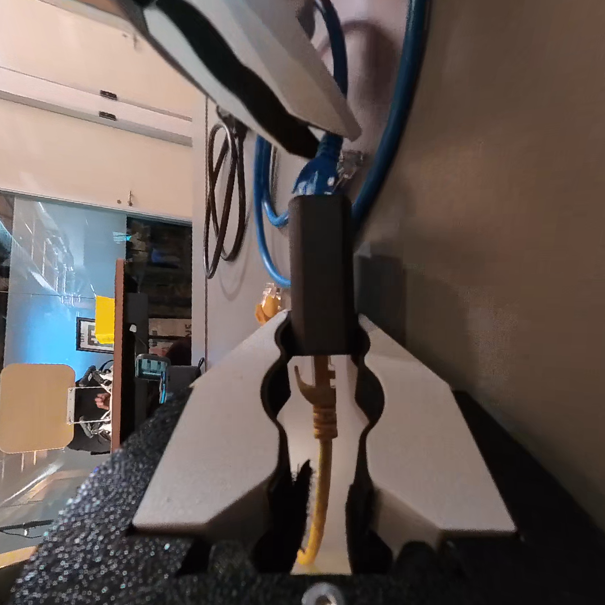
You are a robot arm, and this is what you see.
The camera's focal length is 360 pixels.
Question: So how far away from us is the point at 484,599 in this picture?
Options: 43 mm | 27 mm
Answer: 43 mm

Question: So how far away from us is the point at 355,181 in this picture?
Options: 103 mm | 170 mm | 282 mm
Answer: 170 mm

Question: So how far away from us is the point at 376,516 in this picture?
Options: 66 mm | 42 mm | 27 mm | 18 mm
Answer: 66 mm

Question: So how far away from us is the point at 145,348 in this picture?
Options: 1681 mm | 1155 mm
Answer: 1681 mm

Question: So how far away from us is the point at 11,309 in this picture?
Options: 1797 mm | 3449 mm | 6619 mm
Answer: 3449 mm

